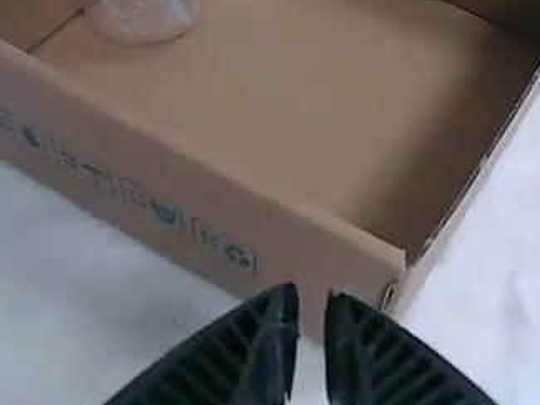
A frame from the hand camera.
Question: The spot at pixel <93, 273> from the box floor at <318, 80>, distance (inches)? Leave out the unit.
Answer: 4.1

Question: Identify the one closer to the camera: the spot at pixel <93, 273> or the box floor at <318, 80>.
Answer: spot at pixel <93, 273>

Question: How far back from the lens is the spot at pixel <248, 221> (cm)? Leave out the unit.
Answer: 17.7

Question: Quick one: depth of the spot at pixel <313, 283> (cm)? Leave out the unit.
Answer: 17.9

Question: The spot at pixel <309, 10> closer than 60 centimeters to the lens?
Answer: Yes

